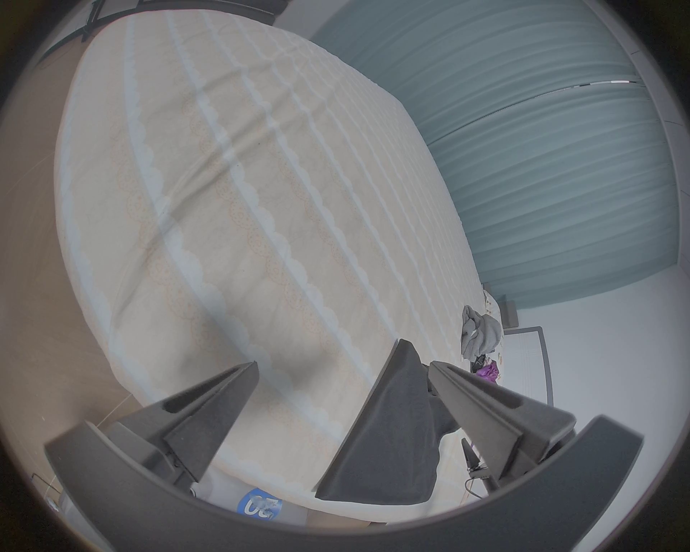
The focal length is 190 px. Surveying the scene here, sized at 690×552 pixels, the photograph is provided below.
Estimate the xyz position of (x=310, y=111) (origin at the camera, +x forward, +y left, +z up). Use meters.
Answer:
(0.234, 0.053, 0.260)

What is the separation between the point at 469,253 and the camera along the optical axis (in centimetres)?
105.8

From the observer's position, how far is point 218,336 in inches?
4.46

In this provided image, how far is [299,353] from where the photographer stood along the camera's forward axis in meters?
0.156

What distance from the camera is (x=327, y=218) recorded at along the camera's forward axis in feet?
0.707

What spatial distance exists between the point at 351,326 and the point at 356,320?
0.010 m

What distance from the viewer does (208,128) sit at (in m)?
0.124

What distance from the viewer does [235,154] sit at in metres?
0.144

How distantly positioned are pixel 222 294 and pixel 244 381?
74mm

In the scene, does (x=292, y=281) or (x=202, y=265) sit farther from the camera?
(x=292, y=281)

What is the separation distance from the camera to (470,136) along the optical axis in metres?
0.993

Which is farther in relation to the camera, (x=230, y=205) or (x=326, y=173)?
(x=326, y=173)

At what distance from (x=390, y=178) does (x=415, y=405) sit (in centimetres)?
43.4

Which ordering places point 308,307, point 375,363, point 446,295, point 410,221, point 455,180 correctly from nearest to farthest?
1. point 308,307
2. point 375,363
3. point 410,221
4. point 446,295
5. point 455,180

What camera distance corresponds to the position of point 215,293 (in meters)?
0.118

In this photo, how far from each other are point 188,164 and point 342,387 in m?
0.254

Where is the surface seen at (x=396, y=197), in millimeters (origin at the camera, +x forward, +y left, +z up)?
(377, -114, 170)

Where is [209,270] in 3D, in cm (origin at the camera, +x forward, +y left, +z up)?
(11.8, 9.7, 0.4)

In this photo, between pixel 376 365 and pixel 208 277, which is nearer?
pixel 208 277

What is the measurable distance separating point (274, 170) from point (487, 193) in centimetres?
160.8

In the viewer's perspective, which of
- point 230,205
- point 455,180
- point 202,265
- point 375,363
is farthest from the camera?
point 455,180

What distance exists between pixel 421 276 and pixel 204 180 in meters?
0.386

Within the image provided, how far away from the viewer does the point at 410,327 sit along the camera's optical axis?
0.303 meters
